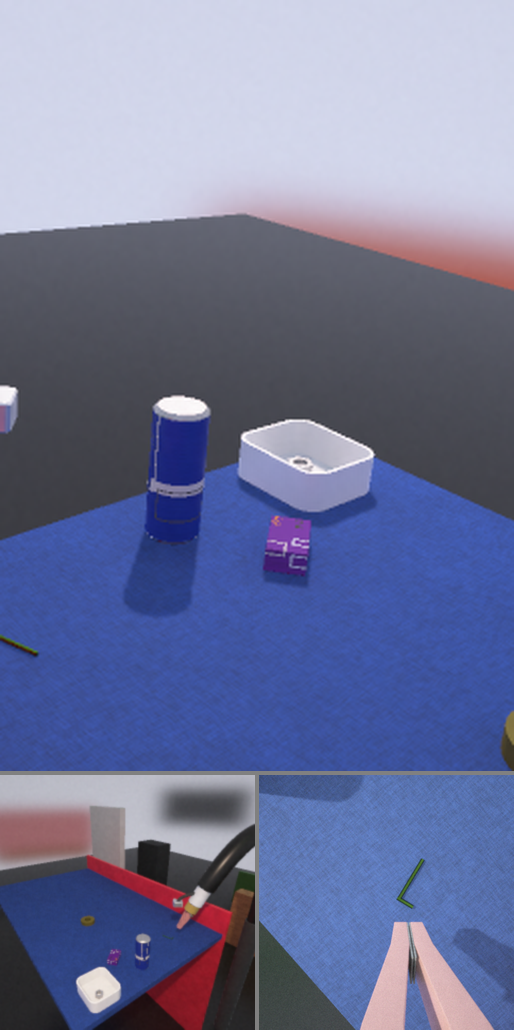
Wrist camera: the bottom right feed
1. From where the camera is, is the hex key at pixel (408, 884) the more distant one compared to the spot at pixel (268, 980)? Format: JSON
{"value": false}
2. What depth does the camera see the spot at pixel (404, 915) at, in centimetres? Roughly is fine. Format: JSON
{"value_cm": 18}
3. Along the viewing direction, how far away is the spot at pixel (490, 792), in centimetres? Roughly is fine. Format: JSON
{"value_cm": 17}
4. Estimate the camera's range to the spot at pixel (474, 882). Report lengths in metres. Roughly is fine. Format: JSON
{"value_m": 0.17}
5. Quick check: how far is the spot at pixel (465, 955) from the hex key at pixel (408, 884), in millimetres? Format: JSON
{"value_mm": 94}
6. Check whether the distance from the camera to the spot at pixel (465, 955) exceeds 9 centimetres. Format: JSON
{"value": true}
